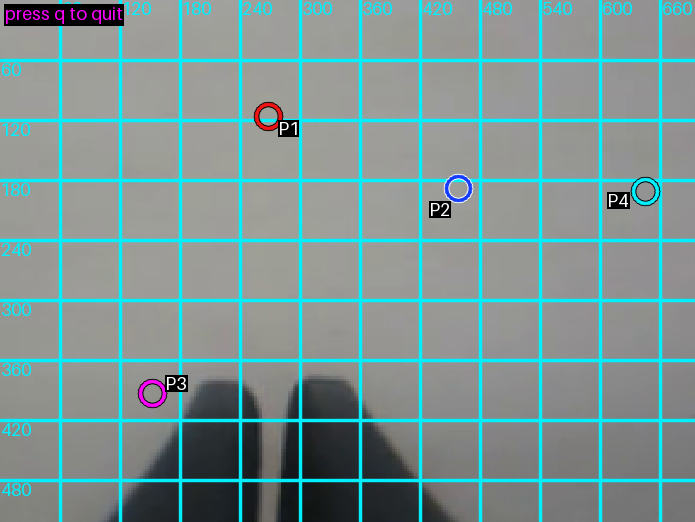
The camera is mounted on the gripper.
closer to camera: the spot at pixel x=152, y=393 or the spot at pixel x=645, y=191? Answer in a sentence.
In the comparison between the spot at pixel x=152, y=393 and the spot at pixel x=645, y=191, the closer to the camera is the spot at pixel x=152, y=393.

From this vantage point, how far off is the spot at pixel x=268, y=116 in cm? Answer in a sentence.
The z-distance from the camera to the spot at pixel x=268, y=116 is 53.1 centimeters.

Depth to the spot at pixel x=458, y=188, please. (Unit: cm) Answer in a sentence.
Seen from the camera, the spot at pixel x=458, y=188 lies at a depth of 47.6 centimeters.

